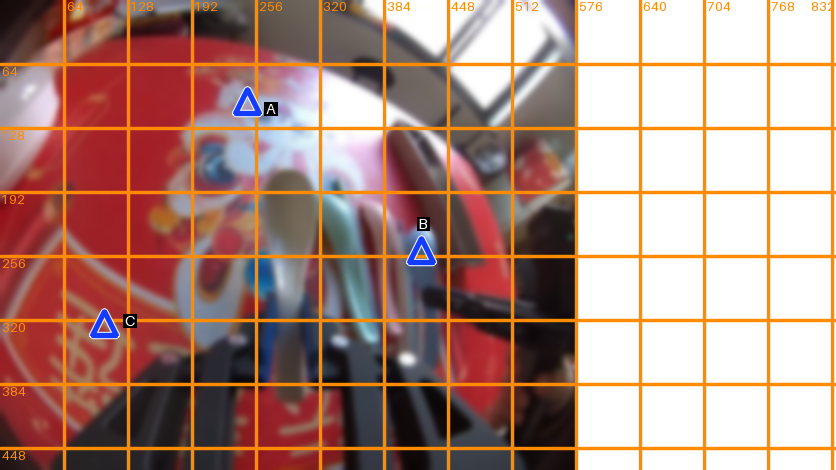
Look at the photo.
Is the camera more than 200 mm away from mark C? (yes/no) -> no
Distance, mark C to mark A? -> 290 mm
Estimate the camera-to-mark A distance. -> 251 mm
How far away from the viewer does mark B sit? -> 188 mm
